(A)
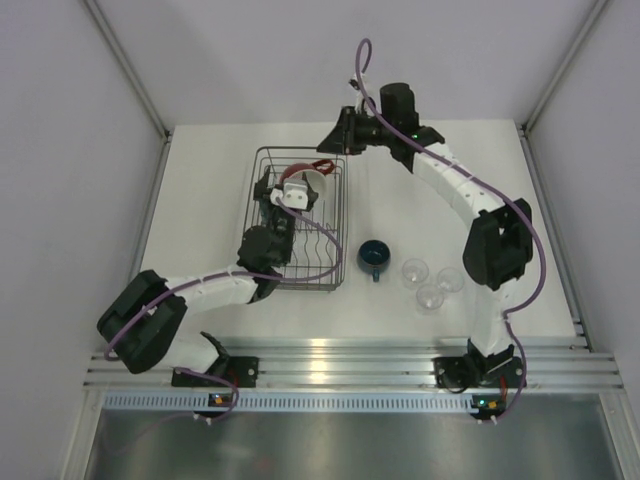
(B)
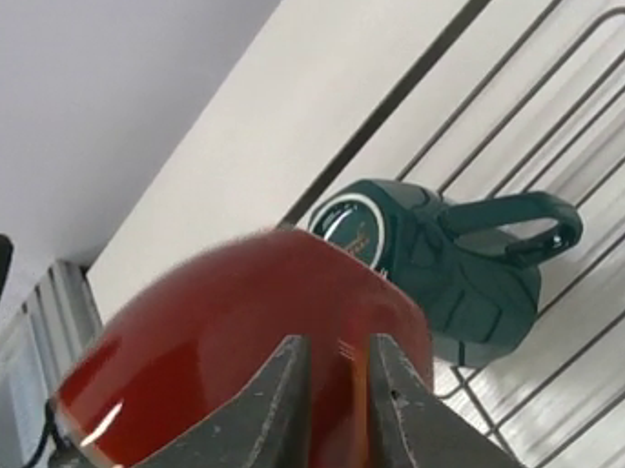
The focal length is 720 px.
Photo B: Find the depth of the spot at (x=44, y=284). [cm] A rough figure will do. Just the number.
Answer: 81
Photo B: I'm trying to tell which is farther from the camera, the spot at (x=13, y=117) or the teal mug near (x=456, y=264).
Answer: spot at (x=13, y=117)
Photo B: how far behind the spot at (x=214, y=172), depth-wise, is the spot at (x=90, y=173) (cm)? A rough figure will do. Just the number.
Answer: 12
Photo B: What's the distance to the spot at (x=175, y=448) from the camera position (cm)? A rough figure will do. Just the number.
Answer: 9
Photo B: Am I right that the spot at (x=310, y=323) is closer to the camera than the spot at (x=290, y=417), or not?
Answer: No.
